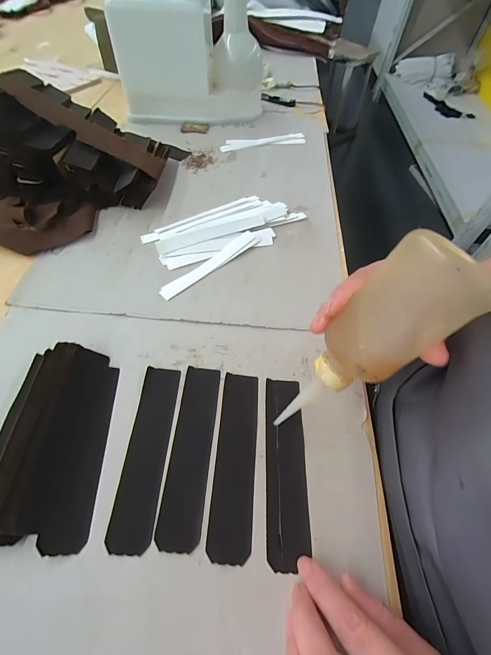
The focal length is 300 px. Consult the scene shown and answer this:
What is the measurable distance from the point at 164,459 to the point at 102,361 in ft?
0.356

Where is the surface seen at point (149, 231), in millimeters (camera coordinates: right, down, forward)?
(-125, -125, 396)

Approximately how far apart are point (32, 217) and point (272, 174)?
1.145ft

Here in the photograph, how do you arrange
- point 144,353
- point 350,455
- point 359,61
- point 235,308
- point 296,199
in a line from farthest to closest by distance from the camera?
point 359,61 → point 296,199 → point 235,308 → point 144,353 → point 350,455

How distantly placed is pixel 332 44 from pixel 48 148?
34.87 inches

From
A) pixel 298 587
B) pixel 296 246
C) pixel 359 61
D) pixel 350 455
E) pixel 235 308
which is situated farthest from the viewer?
pixel 359 61

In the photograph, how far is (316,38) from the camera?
82.0cm

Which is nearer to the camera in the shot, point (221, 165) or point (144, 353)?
point (144, 353)

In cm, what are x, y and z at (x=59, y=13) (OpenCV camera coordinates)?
(-58.2, -98.1, 94.9)

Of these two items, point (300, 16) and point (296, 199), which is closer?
point (296, 199)

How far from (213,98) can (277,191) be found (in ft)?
0.808

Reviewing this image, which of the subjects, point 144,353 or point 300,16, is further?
point 300,16

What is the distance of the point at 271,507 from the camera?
23.1 cm

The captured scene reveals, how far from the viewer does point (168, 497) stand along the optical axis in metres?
0.234

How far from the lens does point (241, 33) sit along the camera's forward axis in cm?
49.5

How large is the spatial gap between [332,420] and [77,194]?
42.2cm

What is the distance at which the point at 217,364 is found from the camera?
0.294 m

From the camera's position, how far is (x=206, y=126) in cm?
55.8

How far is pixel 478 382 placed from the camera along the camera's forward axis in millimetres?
175

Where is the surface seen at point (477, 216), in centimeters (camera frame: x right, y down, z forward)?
(98.0, -46.8, 128.5)

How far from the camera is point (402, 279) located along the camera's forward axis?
0.605ft

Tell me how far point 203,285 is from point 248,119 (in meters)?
0.431

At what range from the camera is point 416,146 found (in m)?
1.825
